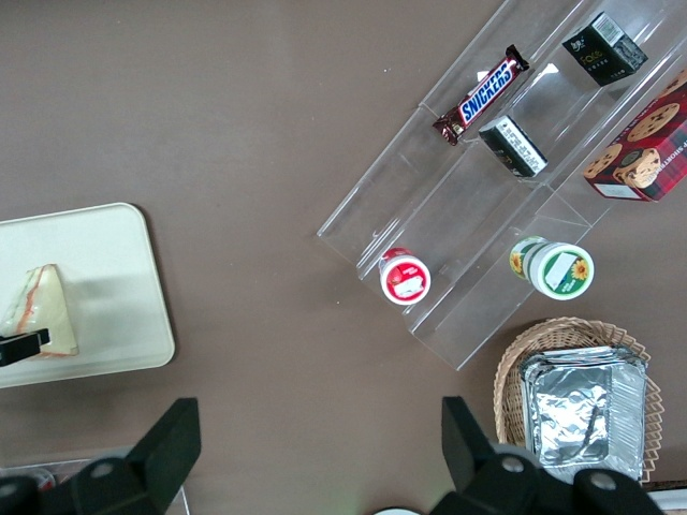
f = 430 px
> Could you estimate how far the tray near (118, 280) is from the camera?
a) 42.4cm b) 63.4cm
b) 63.4cm
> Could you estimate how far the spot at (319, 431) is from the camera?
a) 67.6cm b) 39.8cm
a) 67.6cm
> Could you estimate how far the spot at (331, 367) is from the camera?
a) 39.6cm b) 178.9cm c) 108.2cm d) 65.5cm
d) 65.5cm
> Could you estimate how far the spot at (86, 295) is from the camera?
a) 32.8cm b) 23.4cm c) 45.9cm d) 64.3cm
d) 64.3cm
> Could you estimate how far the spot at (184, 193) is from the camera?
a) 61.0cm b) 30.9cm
a) 61.0cm
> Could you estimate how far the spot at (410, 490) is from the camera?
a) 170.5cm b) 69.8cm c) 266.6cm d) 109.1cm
b) 69.8cm
